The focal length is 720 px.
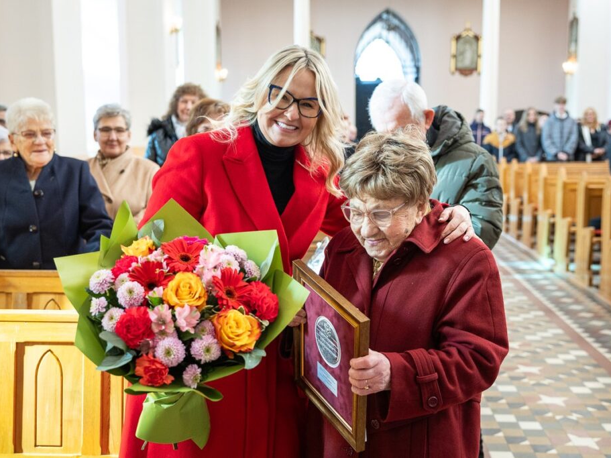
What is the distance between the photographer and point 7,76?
20.1 feet

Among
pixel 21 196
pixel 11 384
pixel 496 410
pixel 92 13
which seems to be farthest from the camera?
pixel 92 13

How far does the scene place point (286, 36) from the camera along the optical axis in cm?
2178

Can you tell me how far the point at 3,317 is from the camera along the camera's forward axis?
8.31 feet

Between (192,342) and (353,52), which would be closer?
(192,342)

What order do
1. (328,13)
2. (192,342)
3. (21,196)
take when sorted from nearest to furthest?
(192,342) < (21,196) < (328,13)

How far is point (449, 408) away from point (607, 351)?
4232 mm

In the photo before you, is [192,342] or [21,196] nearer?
[192,342]

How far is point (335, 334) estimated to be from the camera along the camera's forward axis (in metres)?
1.63

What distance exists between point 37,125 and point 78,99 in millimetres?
3359

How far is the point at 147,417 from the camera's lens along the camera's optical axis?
1.69 m

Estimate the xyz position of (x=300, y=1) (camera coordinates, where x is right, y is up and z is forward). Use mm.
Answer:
(-129, 5507, 17376)

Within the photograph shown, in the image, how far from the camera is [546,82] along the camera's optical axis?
21.4m

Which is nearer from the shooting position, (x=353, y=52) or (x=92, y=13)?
(x=92, y=13)

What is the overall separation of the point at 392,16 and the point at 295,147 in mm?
20805

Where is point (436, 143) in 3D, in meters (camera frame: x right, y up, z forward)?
(0.57, 0.37, 3.13)

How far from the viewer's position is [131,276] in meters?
1.50

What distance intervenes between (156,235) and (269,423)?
2.22 ft

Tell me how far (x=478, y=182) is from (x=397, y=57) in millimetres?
20122

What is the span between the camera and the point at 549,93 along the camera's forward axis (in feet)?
70.3

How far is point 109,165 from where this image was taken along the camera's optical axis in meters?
4.29

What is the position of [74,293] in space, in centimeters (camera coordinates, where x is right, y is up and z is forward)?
(-50, -14, 156)

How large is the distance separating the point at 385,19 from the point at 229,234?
21397 mm
